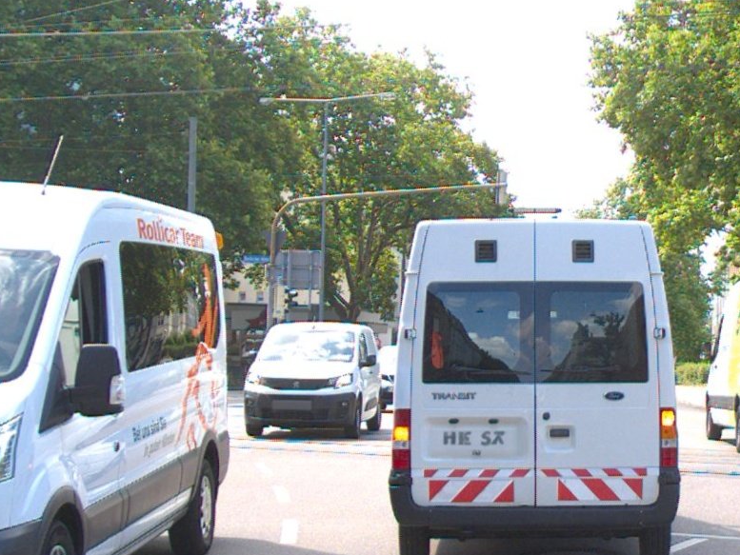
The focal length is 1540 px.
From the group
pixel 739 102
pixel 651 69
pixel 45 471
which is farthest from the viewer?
pixel 651 69

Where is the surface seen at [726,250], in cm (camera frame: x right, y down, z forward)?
(1589, -119, 6771)

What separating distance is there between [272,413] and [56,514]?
55.1 feet

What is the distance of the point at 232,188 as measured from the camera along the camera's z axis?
59.7 meters

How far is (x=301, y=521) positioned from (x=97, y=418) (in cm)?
520

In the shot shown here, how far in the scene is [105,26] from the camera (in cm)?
5951

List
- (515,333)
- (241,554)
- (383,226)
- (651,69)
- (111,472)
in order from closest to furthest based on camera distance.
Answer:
(111,472) → (241,554) → (515,333) → (651,69) → (383,226)

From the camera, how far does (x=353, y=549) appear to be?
38.3ft

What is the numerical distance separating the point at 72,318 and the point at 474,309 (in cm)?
464

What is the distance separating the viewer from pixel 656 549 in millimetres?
10008

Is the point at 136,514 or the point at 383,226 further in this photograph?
the point at 383,226

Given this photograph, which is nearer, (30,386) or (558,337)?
(30,386)

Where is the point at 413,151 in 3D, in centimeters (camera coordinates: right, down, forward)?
(225, -611, 7925)

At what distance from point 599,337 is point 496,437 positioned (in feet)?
9.01

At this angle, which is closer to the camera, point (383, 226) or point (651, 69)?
point (651, 69)

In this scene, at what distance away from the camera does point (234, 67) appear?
2449 inches

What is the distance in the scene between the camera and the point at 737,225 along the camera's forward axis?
6282cm

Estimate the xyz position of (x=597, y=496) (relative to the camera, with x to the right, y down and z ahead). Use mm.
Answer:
(1464, 1350, 9836)

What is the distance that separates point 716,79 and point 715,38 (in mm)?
1681

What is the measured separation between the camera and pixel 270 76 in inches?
2432

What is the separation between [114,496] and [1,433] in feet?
3.98

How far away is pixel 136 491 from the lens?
30.3ft

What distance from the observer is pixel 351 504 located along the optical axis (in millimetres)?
14710
